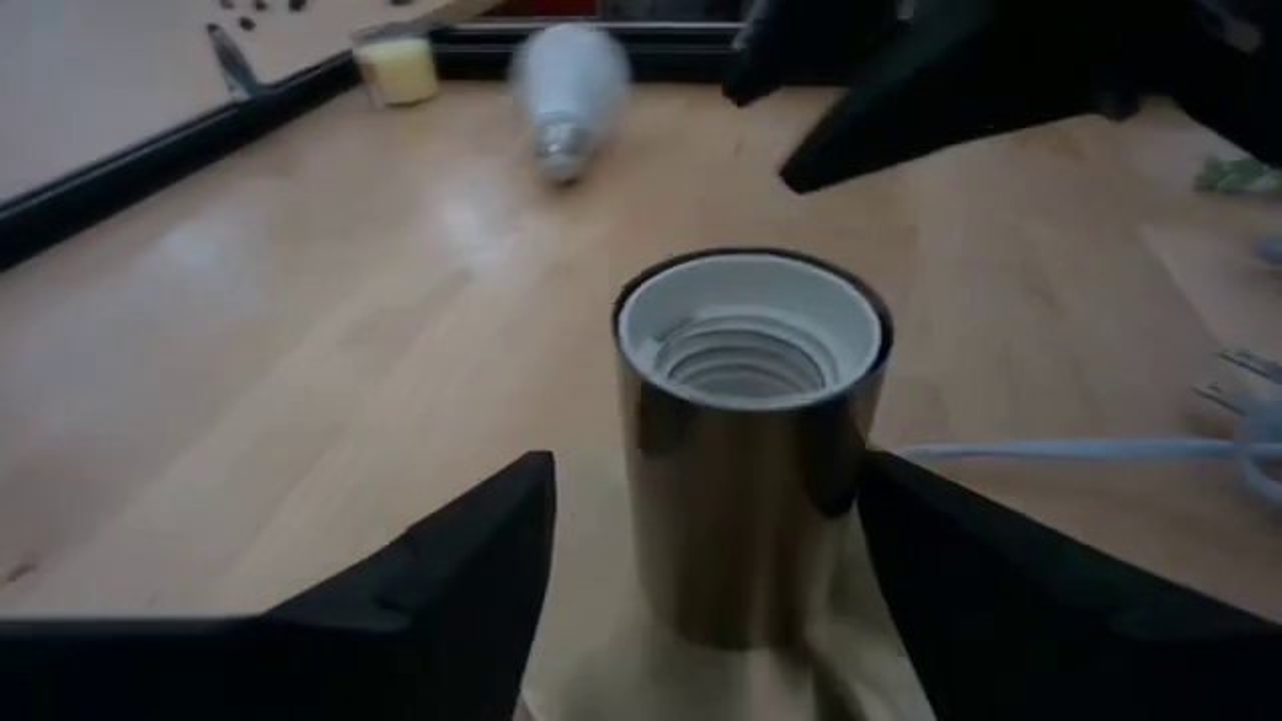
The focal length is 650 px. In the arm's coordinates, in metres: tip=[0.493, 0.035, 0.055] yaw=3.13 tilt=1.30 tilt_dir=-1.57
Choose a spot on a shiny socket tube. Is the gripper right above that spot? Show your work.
Shiny socket tube: pixel (752, 461)
Spot straight below the gripper: (701, 579)
Offset right in the image ~ 0.006 m
Offset up in the image ~ -0.010 m (measured in the arm's xy plane; from this camera angle, the point appears above the landing spot)
Image right, in the arm's axes = (cos(yaw), sin(yaw)) = (cos(3.13), sin(3.13)) = (-1.000, 0.012)
Image up, in the arm's axes = (-sin(yaw), cos(yaw)) = (-0.012, -1.000)
Move = offset right * image right + offset up * image up = 0.006 * (-1.000, 0.012) + (-0.010) * (-0.012, -1.000) = (-0.006, 0.010) m
New position = tip + move = (0.493, 0.035) + (-0.006, 0.010) = (0.487, 0.045) m
Distance to move = sqrt((-0.006)**2 + 0.010**2) = 0.012 m
Lined up (within 0.02 m)? 0.012 < 0.02, so yes
